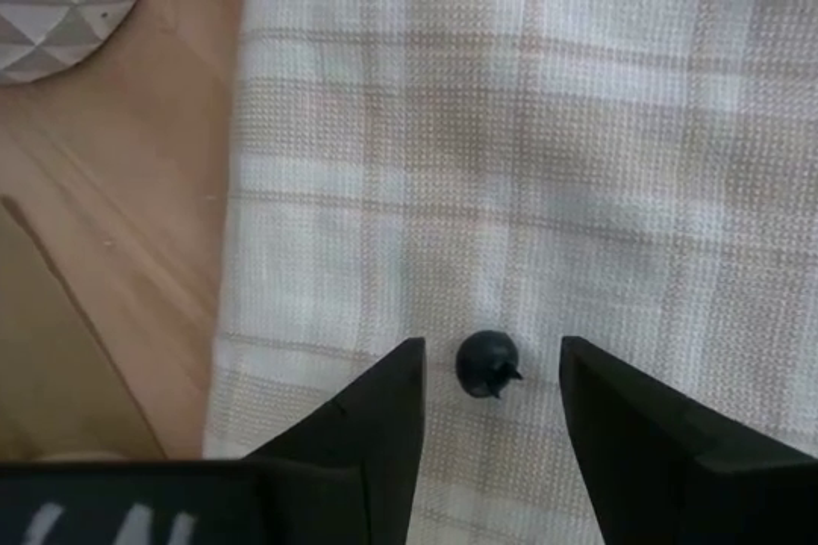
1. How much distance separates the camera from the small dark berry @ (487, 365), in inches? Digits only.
4.4
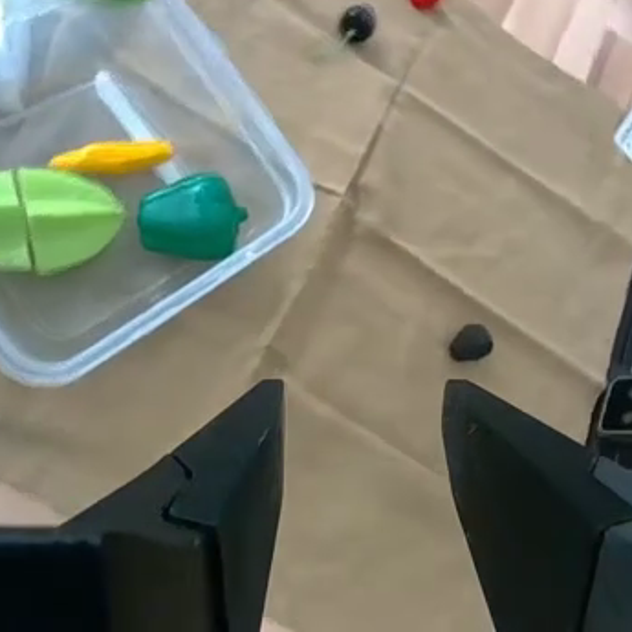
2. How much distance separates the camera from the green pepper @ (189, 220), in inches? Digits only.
12.2
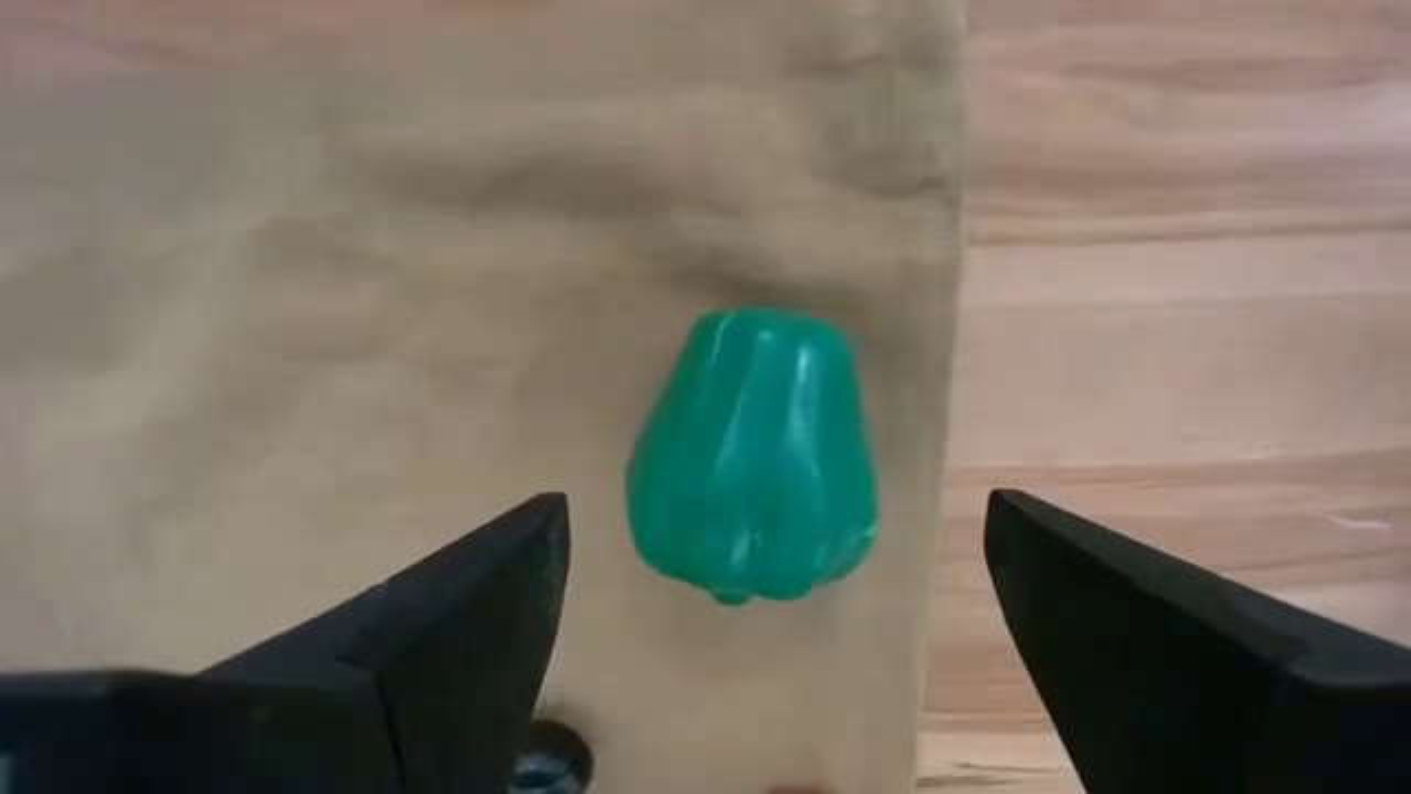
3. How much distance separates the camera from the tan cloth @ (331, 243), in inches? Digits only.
6.0
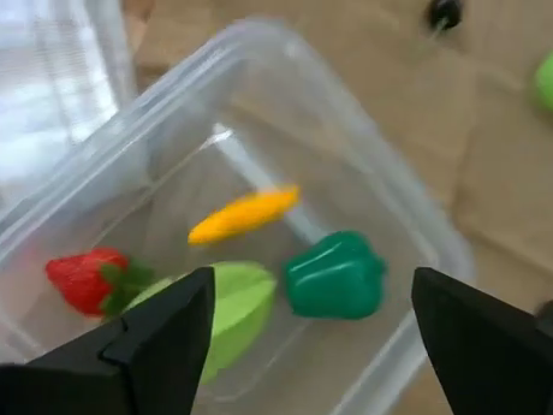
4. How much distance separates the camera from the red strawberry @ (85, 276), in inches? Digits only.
6.9
